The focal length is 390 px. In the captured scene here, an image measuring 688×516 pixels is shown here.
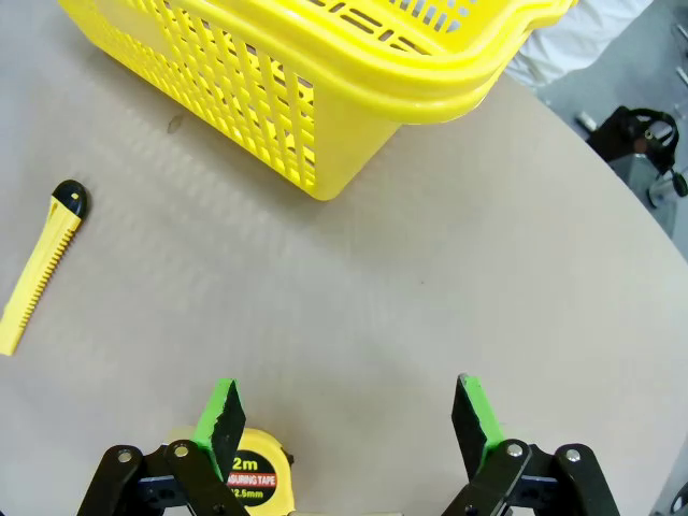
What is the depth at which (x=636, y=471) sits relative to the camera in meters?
0.264

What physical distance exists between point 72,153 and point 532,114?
0.397 metres

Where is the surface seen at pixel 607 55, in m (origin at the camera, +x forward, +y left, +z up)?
(1.711, -1.589, 1.270)

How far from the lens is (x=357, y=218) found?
0.879ft

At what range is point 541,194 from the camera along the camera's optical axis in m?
0.296

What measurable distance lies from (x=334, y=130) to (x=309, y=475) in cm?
21.0

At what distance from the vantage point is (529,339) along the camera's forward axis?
270 millimetres

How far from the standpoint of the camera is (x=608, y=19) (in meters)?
0.345

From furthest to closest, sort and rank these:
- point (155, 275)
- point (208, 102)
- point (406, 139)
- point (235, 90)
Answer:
1. point (406, 139)
2. point (155, 275)
3. point (208, 102)
4. point (235, 90)

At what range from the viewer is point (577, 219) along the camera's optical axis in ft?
0.976

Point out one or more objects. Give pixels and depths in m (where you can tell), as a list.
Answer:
- basket (313, 75)
- yellow tape measure (253, 469): 0.208 m

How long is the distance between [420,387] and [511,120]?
236mm

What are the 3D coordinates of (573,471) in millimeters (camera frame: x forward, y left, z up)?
(75, -56, -50)

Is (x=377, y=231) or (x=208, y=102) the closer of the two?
(x=208, y=102)

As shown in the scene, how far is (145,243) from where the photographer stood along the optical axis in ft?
0.801

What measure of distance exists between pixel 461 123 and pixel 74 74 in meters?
0.344

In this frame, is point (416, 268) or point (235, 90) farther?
point (416, 268)

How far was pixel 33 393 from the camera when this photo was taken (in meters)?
0.210
